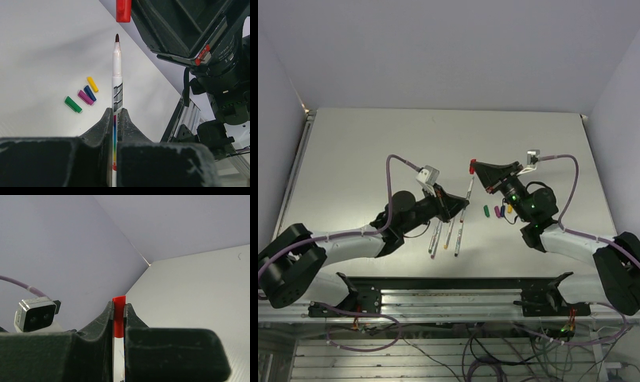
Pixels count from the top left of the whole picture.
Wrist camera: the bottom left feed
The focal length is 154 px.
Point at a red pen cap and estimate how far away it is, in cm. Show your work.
Location: (118, 312)
Endpoints: (119, 296), (119, 337)
Size in pixels = 337 - 296 = 41 px
True size ≈ 3.8 cm
Depth = focal length × true size / size in pixels = 154 × 3.8 / 41 = 14.3 cm
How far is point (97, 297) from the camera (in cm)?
81.5
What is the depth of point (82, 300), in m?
0.776
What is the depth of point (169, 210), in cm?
57.8
